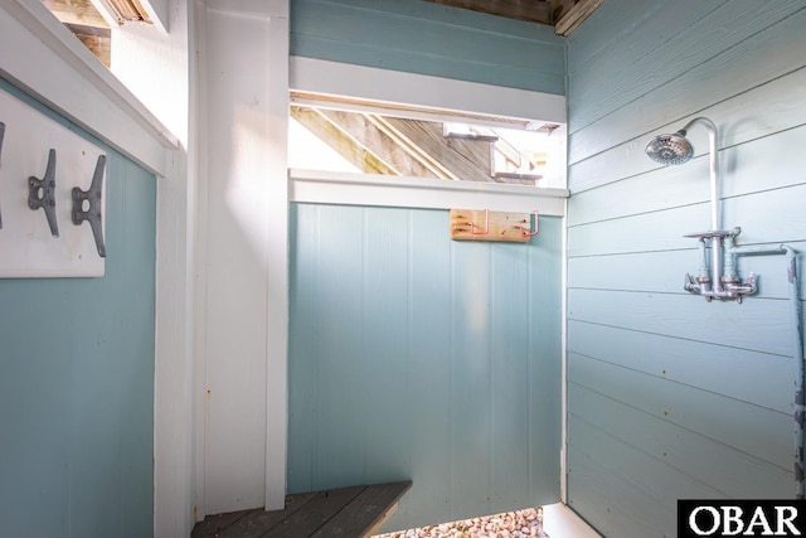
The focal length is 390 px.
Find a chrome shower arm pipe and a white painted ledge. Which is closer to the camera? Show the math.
Chrome shower arm pipe: at (713, 166), depth ≈ 117.6 cm
White painted ledge: at (421, 192), depth ≈ 162.8 cm
Comparison: 117.6 < 162.8
Closer: chrome shower arm pipe
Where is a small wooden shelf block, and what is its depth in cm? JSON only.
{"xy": [491, 226], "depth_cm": 167.4}
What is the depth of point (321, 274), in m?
1.545
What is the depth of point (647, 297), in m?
1.394
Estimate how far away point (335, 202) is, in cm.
155.0
